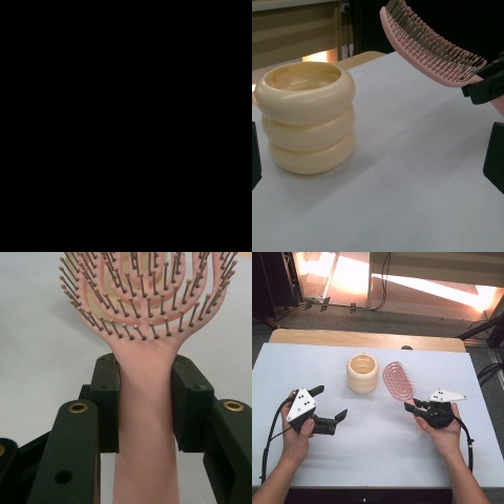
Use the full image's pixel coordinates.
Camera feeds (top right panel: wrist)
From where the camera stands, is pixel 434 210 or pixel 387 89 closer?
pixel 434 210

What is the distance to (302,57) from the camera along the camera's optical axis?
163.2 cm

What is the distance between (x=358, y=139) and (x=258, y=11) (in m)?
1.385

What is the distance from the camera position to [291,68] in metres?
0.256

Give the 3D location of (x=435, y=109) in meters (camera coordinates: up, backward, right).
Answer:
(0.026, -0.380, 0.090)

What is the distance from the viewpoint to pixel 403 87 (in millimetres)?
443

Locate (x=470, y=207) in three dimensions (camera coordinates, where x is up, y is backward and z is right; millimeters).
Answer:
(-78, -232, 88)

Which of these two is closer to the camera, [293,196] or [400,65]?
[293,196]

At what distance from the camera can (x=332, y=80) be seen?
0.260 m

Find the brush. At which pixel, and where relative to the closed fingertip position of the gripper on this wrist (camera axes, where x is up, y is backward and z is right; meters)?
[429,49], offset (0.081, -0.134, 0.058)

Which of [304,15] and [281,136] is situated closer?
[281,136]

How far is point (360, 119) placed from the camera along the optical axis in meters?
0.350

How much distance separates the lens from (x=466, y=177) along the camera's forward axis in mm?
263

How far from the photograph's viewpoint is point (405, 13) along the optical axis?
0.242 m

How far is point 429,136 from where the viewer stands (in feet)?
1.054

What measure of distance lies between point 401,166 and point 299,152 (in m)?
0.118

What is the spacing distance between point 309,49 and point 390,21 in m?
1.582

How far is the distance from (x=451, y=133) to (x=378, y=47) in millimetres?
1246
